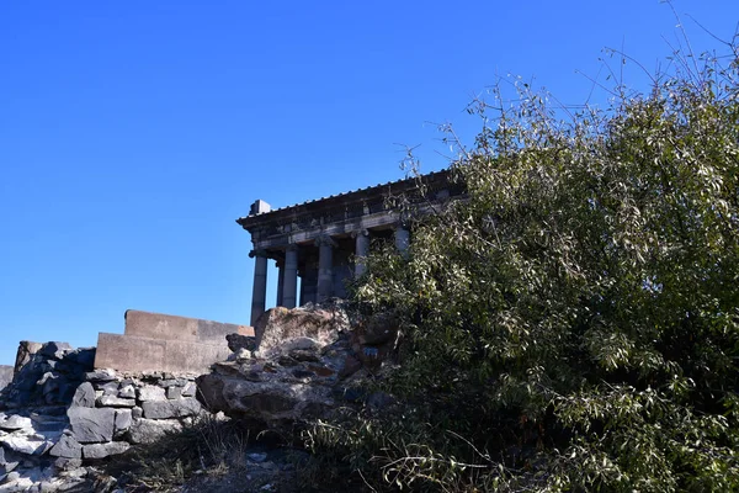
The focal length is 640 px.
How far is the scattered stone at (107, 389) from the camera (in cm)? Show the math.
Endpoints: (96, 389), (118, 389)
Real size: about 32.6 cm
Apparent size = 118 - 96 = 22 px
Distance from the camera = focal length * real size / apparent size = 640 * 32.6 / 22 = 948.4 cm
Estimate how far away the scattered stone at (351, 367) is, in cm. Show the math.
Endpoints: (353, 356), (342, 379)
Real size: about 31.1 cm
Apparent size = sqrt((353 - 342)^2 + (379 - 356)^2) = 25 px
Distance from the camera = focal length * real size / apparent size = 640 * 31.1 / 25 = 796.2 cm
